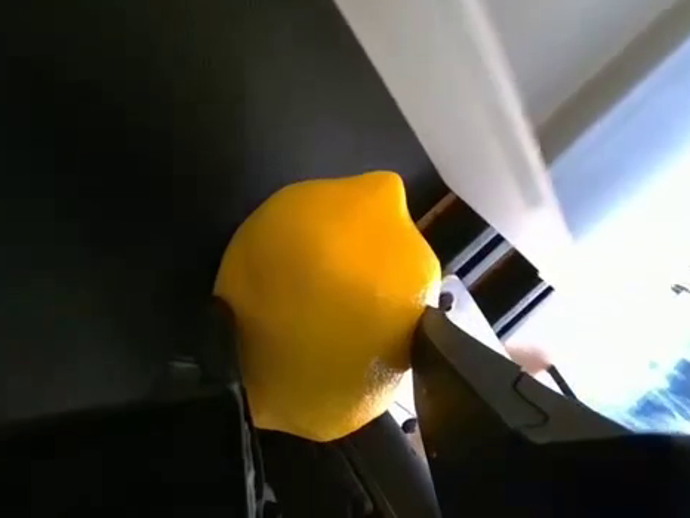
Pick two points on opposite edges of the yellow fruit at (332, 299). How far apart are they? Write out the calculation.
Physical span: about 5.4 cm
Edge pixels: (298, 184), (369, 421)
Span in pixels = sqrt((369 - 298)^2 + (421 - 184)^2) = 247 px
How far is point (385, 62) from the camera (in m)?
0.130
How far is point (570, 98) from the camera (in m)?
0.157
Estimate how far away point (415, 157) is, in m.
0.150
